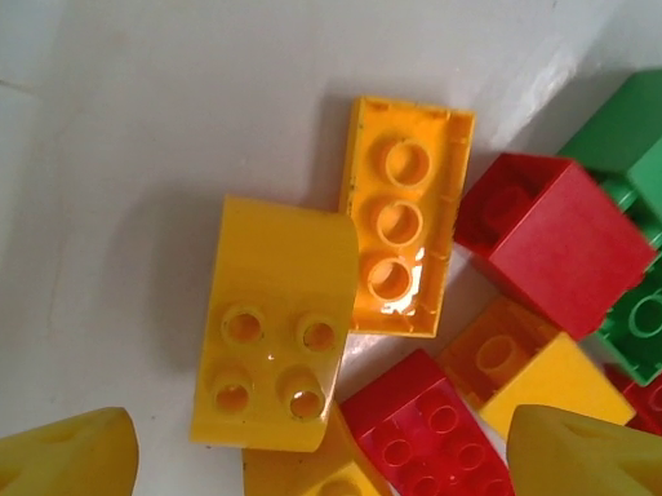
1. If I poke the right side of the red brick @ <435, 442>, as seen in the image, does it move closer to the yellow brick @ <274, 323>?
yes
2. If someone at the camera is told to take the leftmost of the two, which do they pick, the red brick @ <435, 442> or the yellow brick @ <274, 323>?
the yellow brick
